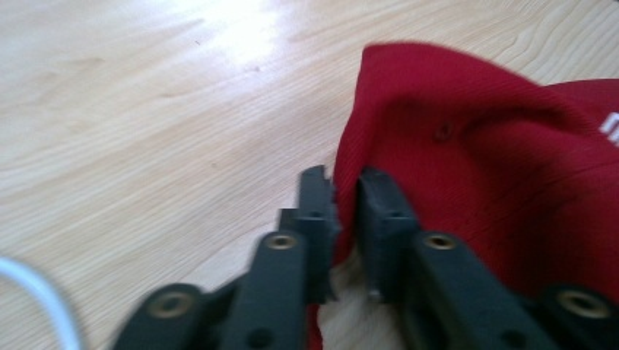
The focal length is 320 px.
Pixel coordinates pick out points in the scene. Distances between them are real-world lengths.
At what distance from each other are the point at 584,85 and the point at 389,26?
0.424ft

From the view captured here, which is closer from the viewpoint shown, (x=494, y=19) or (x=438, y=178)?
(x=438, y=178)

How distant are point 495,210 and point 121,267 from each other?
0.153m

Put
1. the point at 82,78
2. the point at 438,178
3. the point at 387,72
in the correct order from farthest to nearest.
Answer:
the point at 82,78 → the point at 438,178 → the point at 387,72

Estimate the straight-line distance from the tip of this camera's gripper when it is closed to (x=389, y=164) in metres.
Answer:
0.030

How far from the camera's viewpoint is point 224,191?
0.154 meters

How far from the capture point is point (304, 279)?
2.55 inches

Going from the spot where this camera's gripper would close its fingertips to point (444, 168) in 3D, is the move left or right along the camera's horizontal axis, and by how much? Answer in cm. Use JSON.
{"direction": "right", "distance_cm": 4.6}

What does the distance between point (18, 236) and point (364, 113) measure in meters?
0.153

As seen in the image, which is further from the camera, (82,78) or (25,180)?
(82,78)

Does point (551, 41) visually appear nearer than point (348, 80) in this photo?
No

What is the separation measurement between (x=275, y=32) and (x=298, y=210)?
175 mm

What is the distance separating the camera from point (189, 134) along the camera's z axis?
169mm

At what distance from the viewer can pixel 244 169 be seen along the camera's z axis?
0.160 m

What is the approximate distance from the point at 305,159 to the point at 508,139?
0.301ft

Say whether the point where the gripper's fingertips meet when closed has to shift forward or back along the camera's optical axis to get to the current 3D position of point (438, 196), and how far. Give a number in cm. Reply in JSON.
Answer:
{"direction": "forward", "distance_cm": 1.9}

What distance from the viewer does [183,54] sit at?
0.656 feet

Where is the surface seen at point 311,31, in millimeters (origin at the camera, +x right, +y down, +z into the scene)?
(1, -101, 222)

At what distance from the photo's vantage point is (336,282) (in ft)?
0.446

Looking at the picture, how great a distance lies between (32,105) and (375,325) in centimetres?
20.7

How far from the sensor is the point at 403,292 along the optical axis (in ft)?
0.262

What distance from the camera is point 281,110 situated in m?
0.183

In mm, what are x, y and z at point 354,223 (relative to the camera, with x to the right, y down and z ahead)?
(14, 16, 103)

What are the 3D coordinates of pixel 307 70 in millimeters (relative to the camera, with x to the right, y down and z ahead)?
(-2, -66, 201)

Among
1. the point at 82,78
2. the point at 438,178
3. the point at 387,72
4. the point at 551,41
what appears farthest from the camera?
the point at 551,41

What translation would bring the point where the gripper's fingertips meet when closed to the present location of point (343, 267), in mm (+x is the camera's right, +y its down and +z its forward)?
(5, 32, 21)

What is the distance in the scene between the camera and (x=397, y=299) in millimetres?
82
